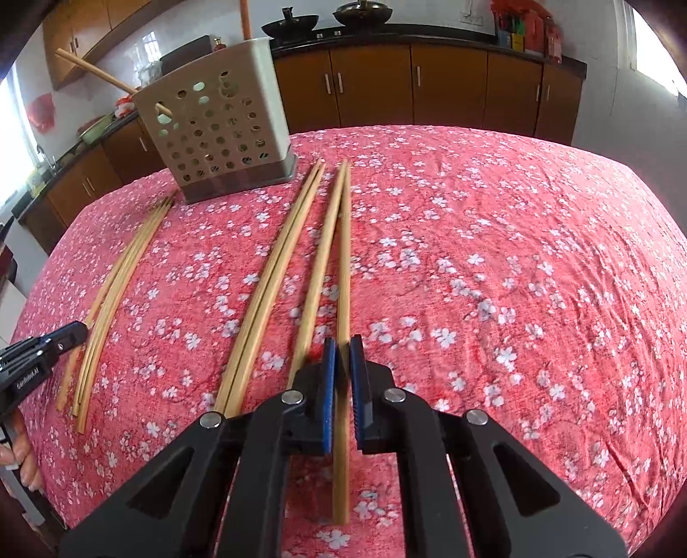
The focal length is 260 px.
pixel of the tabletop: (x=515, y=279)
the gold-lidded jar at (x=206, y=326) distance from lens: Not in the image.
